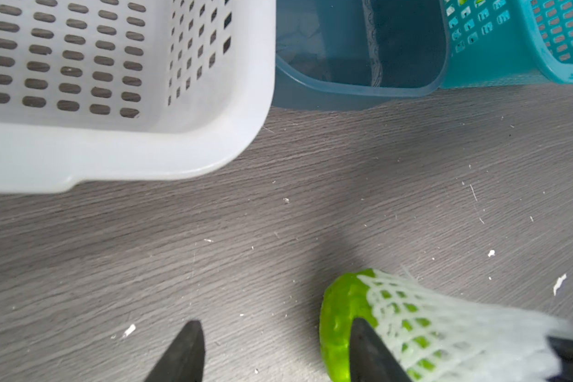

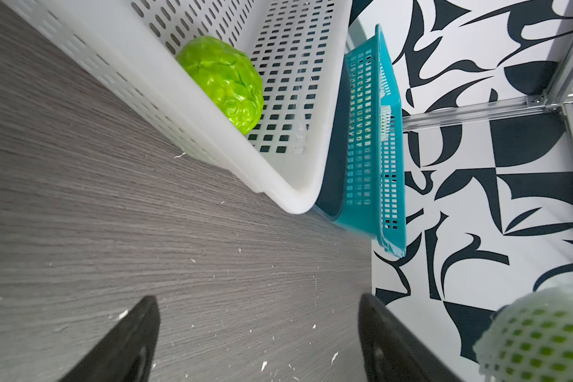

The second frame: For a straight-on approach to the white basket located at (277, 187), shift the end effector 0.013 metres right and 0.018 metres up.
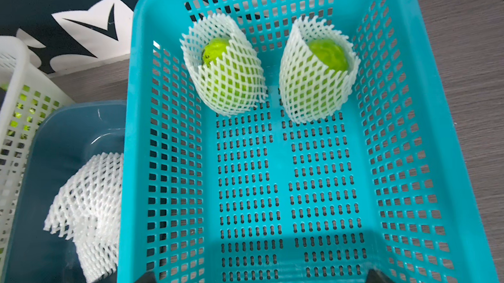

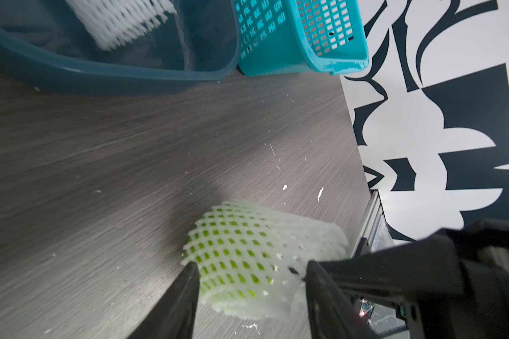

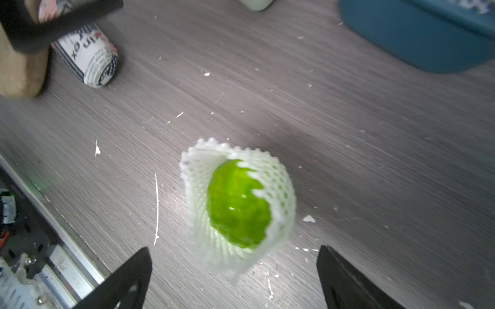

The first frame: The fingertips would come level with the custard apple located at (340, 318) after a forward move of 0.059 metres.
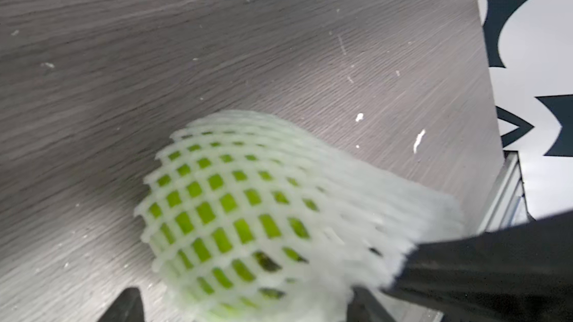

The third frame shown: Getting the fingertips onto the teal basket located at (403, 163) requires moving 0.116 metres right, 0.001 metres up and 0.102 metres forward.
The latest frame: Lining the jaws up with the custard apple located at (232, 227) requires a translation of 0.002 metres left and 0.005 metres up.
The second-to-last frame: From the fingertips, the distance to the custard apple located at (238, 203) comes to 0.028 metres.
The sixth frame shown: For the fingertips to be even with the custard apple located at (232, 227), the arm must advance 0.024 metres.
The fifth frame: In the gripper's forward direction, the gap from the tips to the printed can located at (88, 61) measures 0.166 metres.
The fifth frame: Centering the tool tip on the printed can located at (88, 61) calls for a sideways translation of 0.180 metres left.
